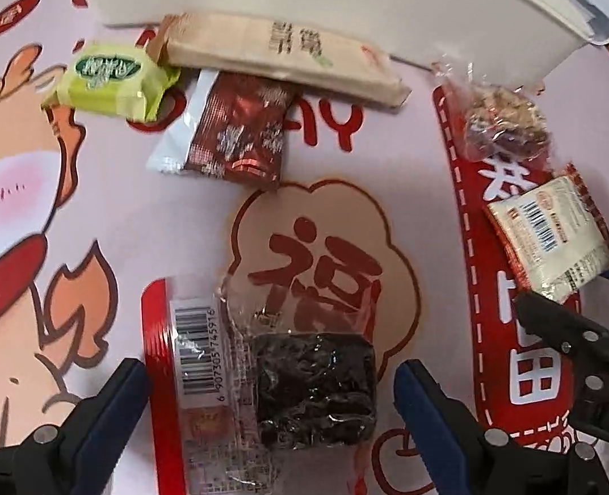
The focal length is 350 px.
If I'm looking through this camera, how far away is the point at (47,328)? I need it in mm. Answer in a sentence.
In this image, the depth of the point at (47,328) is roughly 105 millimetres.
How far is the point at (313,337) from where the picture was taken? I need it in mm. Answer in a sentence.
In camera coordinates, the point at (313,337) has a depth of 109 millimetres.
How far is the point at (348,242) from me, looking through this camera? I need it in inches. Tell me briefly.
The point at (348,242) is at a depth of 6 inches.
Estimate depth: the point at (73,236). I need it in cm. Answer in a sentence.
The camera is separated from the point at (73,236) by 12 centimetres.
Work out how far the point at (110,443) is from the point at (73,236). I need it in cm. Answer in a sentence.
The direct distance between the point at (110,443) and the point at (73,236) works out to 9 centimetres.
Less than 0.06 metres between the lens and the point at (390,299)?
No.
